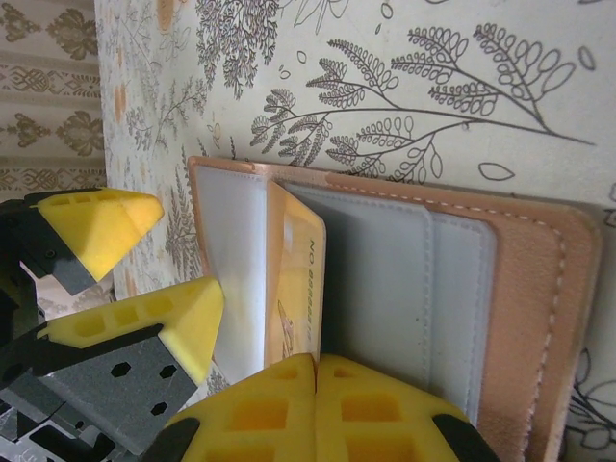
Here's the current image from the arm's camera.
At what distance from the camera does pixel (238, 64) appear? No need to be exact. Write numbers in words.

Fifteen centimetres

What margin of depth does pixel (32, 249) have over the open card holder seen at (534, 289)? No need to be exact. Write numbers in words.

Fifteen centimetres

please estimate depth for pixel (40, 208)
No need to be exact. Write numbers in words.

Twenty centimetres

How far into the scene is the grey pocket seen at (385, 289), counting from the camera? No need to be exact. Write numbers in words.

Nine centimetres

How far from pixel (135, 334) is the grey pocket seen at (385, 289)? No need to be exact. Write numbers in words.

Nine centimetres

From this vantage point, how far off is pixel (135, 334)? No need to be exact. Write numbers in words.

Thirteen centimetres

